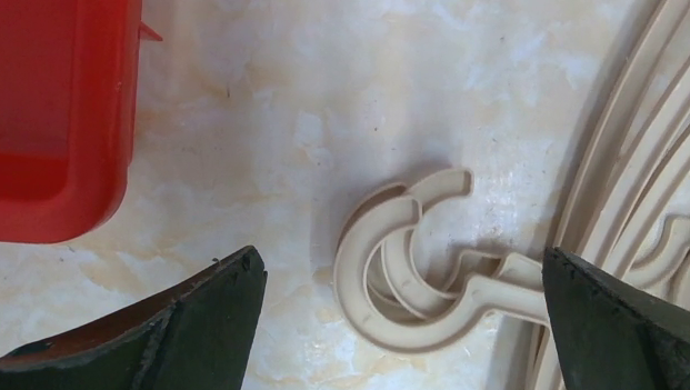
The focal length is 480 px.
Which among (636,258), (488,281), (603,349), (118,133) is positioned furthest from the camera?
(636,258)

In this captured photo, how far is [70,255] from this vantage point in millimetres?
232

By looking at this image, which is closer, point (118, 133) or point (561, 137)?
point (118, 133)

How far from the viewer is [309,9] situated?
0.227 m

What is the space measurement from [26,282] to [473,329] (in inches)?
8.52

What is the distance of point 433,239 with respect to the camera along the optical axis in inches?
9.69

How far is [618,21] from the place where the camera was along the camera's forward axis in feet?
0.790

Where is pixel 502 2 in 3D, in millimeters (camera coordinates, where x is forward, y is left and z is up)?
(234, -80, 97)

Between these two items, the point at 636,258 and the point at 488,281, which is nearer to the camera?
the point at 488,281

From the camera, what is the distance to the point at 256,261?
0.151 meters

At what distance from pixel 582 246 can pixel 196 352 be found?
0.203m

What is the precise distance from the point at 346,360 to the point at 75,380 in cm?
19.6

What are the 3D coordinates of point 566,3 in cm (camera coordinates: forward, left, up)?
(23.7, -11.5, 10.0)

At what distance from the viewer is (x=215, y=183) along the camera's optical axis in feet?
0.766

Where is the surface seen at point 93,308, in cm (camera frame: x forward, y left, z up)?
(23.6, 11.5, -5.3)

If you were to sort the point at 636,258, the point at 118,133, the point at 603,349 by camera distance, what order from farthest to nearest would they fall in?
the point at 636,258 → the point at 118,133 → the point at 603,349

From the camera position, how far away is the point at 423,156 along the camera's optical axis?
24.0 cm

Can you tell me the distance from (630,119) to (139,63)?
246mm

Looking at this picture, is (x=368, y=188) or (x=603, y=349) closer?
(x=603, y=349)

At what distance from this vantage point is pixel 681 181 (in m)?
0.248

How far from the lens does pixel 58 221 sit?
0.502 ft

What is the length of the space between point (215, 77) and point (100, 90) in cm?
7.9

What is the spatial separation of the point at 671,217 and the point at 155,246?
27.9cm
